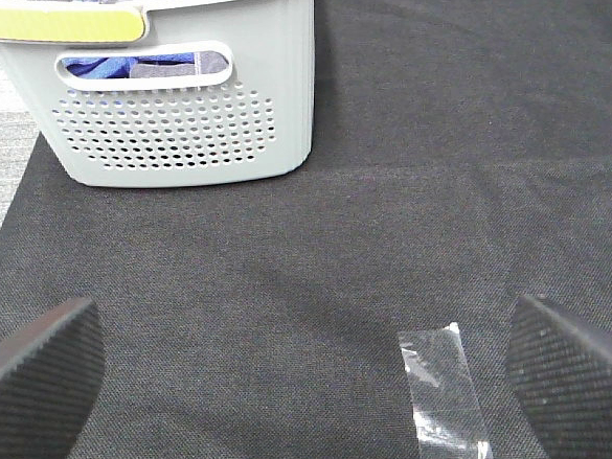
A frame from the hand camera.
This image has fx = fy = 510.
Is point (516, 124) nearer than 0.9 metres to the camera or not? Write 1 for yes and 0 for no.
1
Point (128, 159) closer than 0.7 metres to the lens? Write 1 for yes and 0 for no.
1
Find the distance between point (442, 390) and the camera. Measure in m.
The depth is 0.358 metres.
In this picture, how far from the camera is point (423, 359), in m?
0.371 metres from the camera.
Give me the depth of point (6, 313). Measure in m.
Looks like 0.404 metres.
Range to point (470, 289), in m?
Somewhere near 0.403 metres.
